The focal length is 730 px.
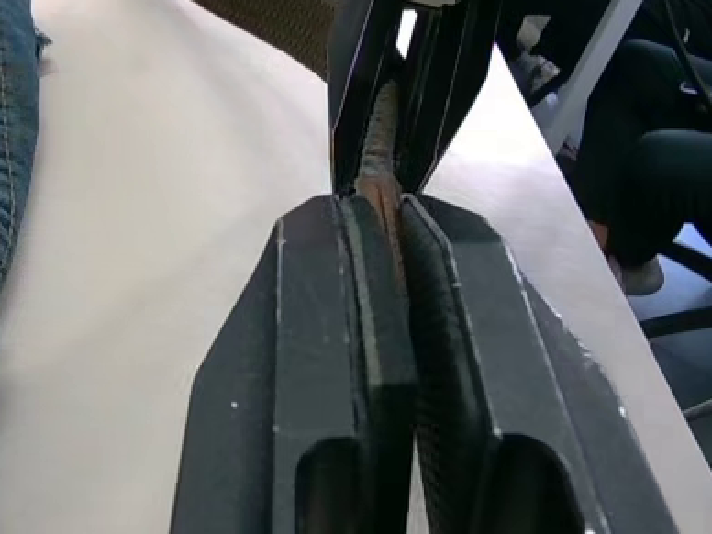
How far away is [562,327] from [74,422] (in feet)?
0.430

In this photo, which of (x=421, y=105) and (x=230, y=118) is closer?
(x=421, y=105)

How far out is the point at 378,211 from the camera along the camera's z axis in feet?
0.291

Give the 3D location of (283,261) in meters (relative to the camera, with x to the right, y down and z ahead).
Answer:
(-0.008, -0.001, 0.072)

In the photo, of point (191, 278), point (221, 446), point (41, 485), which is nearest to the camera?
point (221, 446)

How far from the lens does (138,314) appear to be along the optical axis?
0.642ft

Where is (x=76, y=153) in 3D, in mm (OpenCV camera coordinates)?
(-97, -39, 242)

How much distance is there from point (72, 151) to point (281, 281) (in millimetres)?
200

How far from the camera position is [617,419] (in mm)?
65

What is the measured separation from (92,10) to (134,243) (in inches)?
6.29

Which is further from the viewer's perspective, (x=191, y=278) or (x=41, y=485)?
(x=191, y=278)

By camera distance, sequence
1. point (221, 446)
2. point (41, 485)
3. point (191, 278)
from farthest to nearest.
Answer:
point (191, 278) → point (41, 485) → point (221, 446)

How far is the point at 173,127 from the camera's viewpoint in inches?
10.51

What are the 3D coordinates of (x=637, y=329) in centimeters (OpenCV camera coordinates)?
(10.1, 2.2, 26.9)

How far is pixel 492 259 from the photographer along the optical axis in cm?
7.4

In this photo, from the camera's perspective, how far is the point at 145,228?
22.3 centimetres

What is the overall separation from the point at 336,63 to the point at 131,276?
89mm

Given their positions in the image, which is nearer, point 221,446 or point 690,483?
point 221,446

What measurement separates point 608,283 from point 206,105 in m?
0.173

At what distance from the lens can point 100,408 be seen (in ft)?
0.558

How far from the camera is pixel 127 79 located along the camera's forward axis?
28.4cm

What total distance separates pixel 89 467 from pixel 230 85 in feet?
0.616

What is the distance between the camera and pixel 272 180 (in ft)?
0.843
